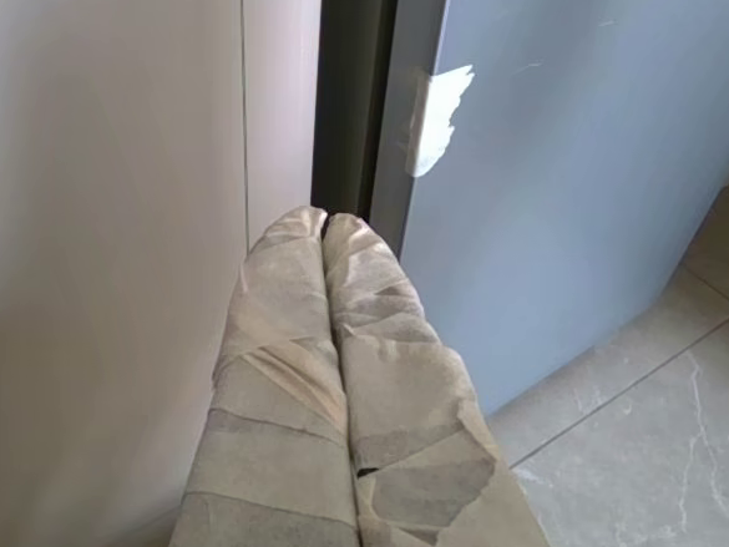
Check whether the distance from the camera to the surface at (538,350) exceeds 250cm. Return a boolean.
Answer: False
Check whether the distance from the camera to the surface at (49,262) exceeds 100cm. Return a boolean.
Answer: False
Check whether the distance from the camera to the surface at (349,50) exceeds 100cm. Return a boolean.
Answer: False
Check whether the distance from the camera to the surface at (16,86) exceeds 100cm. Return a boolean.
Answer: False
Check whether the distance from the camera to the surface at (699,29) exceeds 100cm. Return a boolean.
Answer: False
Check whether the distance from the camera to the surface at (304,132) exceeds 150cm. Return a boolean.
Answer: False
